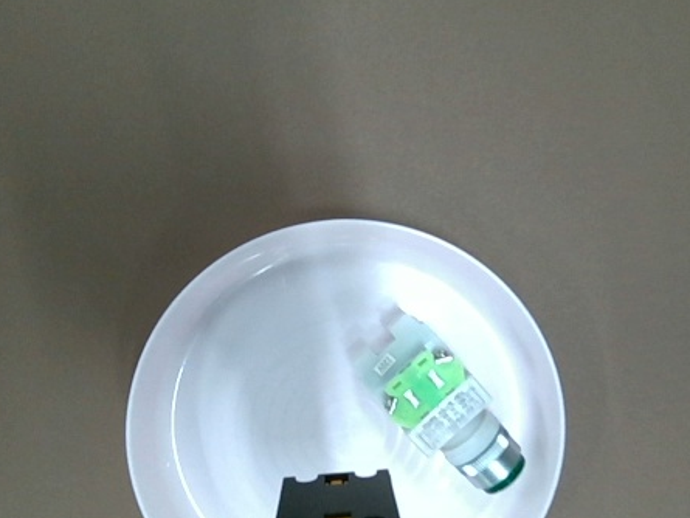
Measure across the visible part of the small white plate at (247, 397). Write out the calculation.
Actual size ≈ 18.0 cm
Edge pixels: (129, 407), (561, 404)
Apparent size = √((561 − 129)² + (407 − 404)²) = 432 px
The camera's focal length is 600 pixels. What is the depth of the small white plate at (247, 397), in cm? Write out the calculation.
Distance = focal length × actual size / apparent size = 600 × 18.0 / 432 = 25.0 cm
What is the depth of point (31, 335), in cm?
25.1
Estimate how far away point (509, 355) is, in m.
0.259
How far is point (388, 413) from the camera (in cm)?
24.0
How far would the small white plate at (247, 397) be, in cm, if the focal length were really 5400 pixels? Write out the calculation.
Distance = focal length × actual size / apparent size = 5400 × 18.0 / 432 = 225.0 cm
